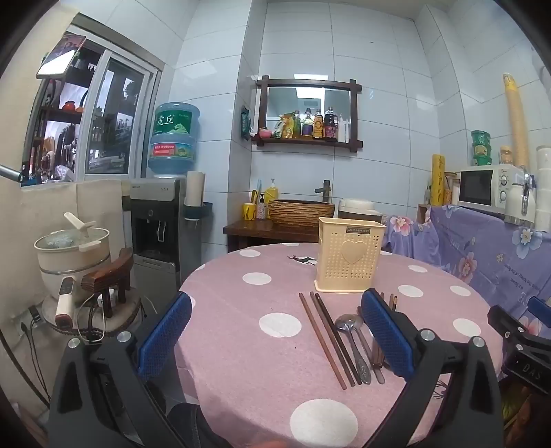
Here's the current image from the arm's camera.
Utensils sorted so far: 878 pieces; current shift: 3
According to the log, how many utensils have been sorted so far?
878 pieces
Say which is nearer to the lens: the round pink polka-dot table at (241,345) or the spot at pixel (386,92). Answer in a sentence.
Between the spot at pixel (386,92) and the round pink polka-dot table at (241,345), the nearer to the camera turns out to be the round pink polka-dot table at (241,345).
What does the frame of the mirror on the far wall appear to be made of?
The frame appears to be made of dark wood.
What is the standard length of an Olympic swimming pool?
50 metres
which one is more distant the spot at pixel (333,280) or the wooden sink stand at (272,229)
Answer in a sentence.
Of the two, the spot at pixel (333,280) and the wooden sink stand at (272,229), the farther is the wooden sink stand at (272,229).
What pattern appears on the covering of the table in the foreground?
It has large white spots on a pink background.
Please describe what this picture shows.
The picture shows a kitchen-like room with pale tiled walls, where dark gripper parts with blue pads frame a covered table holding chopsticks, spoons and a perforated container.
